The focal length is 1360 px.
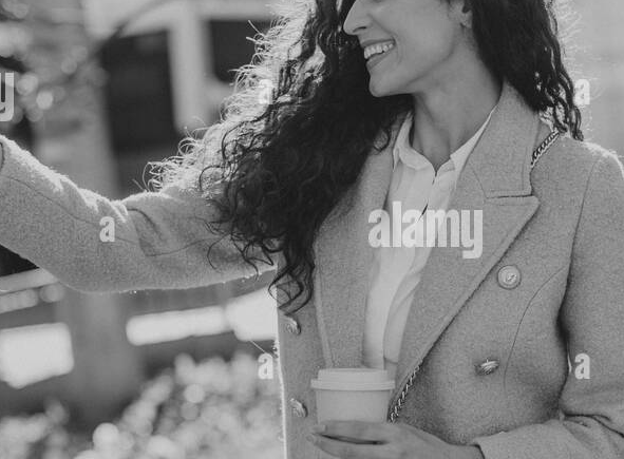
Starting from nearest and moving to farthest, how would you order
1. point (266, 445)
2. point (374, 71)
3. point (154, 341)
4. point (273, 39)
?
point (374, 71) < point (273, 39) < point (266, 445) < point (154, 341)

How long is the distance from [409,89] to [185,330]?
29.5ft

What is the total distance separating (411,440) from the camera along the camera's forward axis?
207 centimetres

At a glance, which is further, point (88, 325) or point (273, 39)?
point (88, 325)

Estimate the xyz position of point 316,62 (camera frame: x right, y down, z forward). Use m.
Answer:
(0.01, -0.32, 2.60)

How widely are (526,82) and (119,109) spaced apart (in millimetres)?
17250

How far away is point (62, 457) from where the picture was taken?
8019 millimetres

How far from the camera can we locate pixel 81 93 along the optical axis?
7.90m

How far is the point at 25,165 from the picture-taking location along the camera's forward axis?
234 centimetres

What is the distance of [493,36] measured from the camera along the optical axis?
240cm

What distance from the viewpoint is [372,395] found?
2.07m

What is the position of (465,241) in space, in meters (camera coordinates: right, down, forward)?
(0.26, 0.02, 2.27)

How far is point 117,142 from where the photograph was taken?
19.6m

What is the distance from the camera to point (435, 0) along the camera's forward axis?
235 cm

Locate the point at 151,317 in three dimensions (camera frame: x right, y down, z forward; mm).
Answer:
(-1355, 746, 11681)

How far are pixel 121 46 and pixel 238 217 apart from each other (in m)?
16.5

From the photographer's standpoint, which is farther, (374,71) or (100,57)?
(100,57)

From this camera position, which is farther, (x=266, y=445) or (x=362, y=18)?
(x=266, y=445)

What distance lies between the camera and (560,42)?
246 cm

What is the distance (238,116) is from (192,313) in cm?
922

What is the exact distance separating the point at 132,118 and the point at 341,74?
17.0m

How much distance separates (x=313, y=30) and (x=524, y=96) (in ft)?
1.41

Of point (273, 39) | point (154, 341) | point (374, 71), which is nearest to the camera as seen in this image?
point (374, 71)
